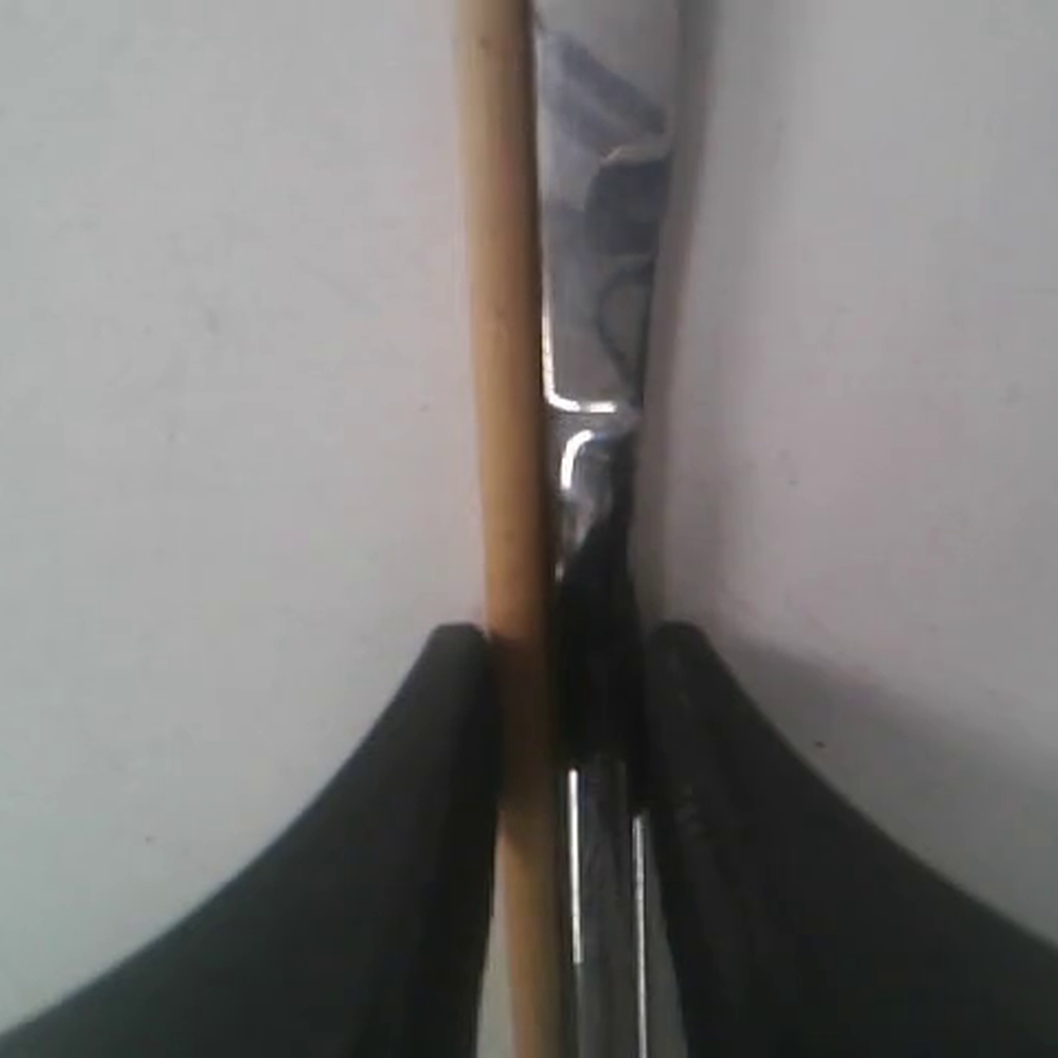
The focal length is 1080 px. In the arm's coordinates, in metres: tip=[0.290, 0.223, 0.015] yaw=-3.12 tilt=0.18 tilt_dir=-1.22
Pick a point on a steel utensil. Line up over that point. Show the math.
Steel utensil: at (613, 223)
Spot straight below the gripper: (548, 759)
Error right in the image ≈ 0.005 m
Error up in the image ≈ 0.059 m
Image right, in the arm's axes = (cos(yaw), sin(yaw)) = (cos(-3.12), sin(-3.12)) = (-1.000, -0.022)
Image up, in the arm's axes = (-sin(yaw), cos(yaw)) = (0.022, -1.000)
Move = error right × image right + error up × image up = 0.005 × (-1.000, -0.022) + 0.059 × (0.022, -1.000) = (-0.004, -0.059) m
New position = tip + move = (0.290, 0.223) + (-0.004, -0.059) = (0.286, 0.164) m
Distance to move = √((-0.004)² + (-0.059)²) = 0.059 m
Lined up already (within 0.02 m)? 0.059 ≥ 0.02, so no
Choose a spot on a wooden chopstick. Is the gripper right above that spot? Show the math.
Wooden chopstick: at (505, 329)
Spot straight below the gripper: (548, 759)
Error right in the image ≈ -0.005 m
Error up in the image ≈ 0.049 m
Image right, in the arm's axes = (cos(yaw), sin(yaw)) = (cos(-3.12), sin(-3.12)) = (-1.000, -0.022)
Image up, in the arm's axes = (-sin(yaw), cos(yaw)) = (0.022, -1.000)
Move = error right × image right + error up × image up = -0.005 × (-1.000, -0.022) + 0.049 × (0.022, -1.000) = (0.006, -0.049) m
New position = tip + move = (0.290, 0.223) + (0.006, -0.049) = (0.296, 0.174) m
Distance to move = √(0.006² + (-0.049)²) = 0.049 m
Lined up (within 0.02 m)? 0.049 ≥ 0.02, so no
